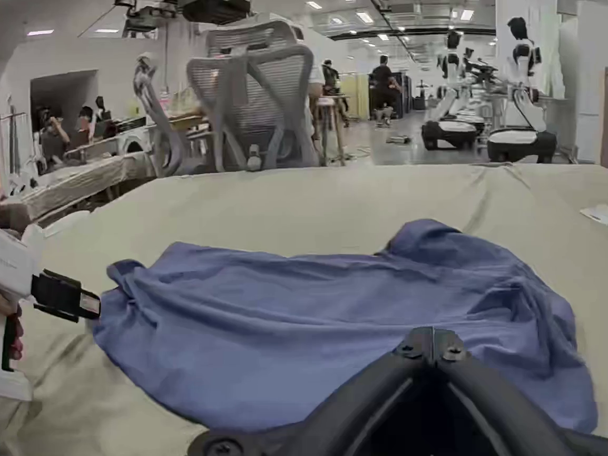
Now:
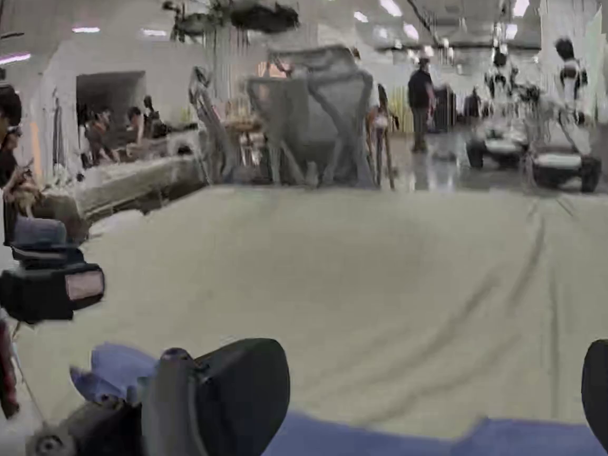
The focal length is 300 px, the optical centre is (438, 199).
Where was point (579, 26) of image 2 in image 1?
[535, 7]
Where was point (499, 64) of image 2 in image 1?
[452, 45]
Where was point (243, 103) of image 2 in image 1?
[188, 92]
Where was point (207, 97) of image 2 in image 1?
[152, 88]
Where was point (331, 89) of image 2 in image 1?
[271, 67]
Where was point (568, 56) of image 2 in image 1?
[522, 35]
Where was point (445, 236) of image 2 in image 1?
[382, 206]
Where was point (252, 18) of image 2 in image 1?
[203, 9]
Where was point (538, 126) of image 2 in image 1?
[493, 106]
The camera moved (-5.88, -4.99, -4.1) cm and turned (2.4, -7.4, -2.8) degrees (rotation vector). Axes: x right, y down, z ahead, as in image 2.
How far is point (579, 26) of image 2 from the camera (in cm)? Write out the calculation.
Same point in image 1: (535, 7)
Lens distortion: too large to triangulate
Estimated depth ≈ 477.9 cm
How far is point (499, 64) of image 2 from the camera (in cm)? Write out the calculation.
Same point in image 1: (452, 45)
Lens distortion: too large to triangulate
Estimated depth ≈ 360.0 cm
